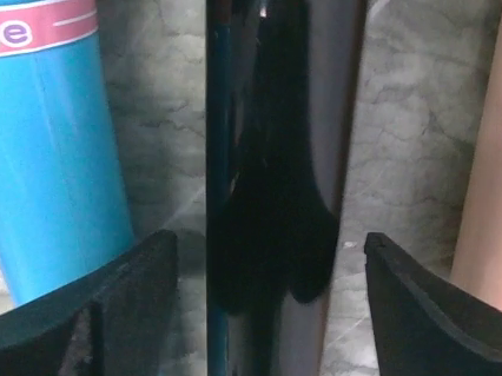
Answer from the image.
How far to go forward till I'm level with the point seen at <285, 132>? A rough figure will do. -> 7 mm
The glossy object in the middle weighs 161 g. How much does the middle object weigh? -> The middle object weighs 161 g.
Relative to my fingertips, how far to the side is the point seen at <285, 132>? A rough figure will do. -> Right 5 mm
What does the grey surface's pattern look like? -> It has irregular, marble-like veins in lighter and darker grey.
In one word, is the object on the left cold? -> Unknown
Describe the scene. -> A glossy black object runs up the middle of the view, over a grey surface with a veined look. A blue object with a pink band is on the left, and part of a pinkish-tan object shows at the right edge. Two dark, blurry gripper fingers reach in from the bottom corners.
